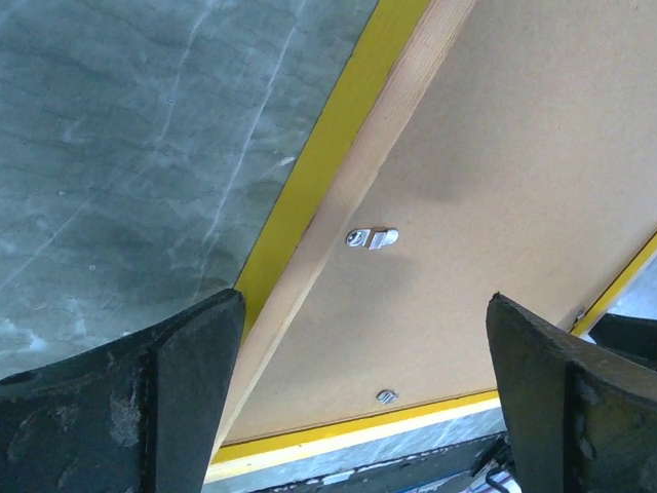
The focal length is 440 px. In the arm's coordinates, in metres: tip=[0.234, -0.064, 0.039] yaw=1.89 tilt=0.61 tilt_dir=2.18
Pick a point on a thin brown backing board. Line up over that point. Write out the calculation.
Thin brown backing board: at (592, 97)
Going straight down, the gripper lands at: (332, 264)
Error right in the picture ~ 0.136 m
Error up in the picture ~ 0.033 m
Picture right, in the arm's axes = (cos(yaw), sin(yaw)) = (cos(1.89), sin(1.89)) = (-0.314, 0.949)
Picture up, in the arm's axes = (-sin(yaw), cos(yaw)) = (-0.949, -0.314)
Move = error right * picture right + error up * picture up = 0.136 * (-0.314, 0.949) + 0.033 * (-0.949, -0.314) = (-0.074, 0.119) m
Goal = tip + move = (0.234, -0.064) + (-0.074, 0.119) = (0.160, 0.055) m
Distance to move = sqrt((-0.074)**2 + 0.119**2) = 0.140 m
Already lined up (within 0.02 m)? 0.140 >= 0.02, so no
